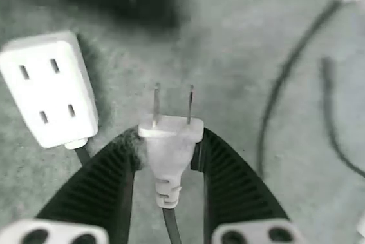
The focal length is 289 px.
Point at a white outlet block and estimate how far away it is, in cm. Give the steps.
Position in the image: (47, 89)
Edge pixels: (32, 37), (64, 144)
Span in pixels = √((64 − 32)² + (144 − 37)²) = 112 px
Real span ≈ 5.1 cm
Depth = focal length × real span / span in pixels = 289 × 5.1 / 112 = 13.2 cm
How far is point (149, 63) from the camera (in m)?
0.153
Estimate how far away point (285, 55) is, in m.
0.173
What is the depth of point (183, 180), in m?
0.187
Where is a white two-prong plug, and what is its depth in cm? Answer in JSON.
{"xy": [169, 139], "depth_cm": 11.6}
